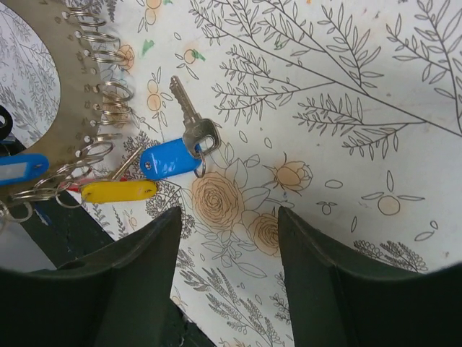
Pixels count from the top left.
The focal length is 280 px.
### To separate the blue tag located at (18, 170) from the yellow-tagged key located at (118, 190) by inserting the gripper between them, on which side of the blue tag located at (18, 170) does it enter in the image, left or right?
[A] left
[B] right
B

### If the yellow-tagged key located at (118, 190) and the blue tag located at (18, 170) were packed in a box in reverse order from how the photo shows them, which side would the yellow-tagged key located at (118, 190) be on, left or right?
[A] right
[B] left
B

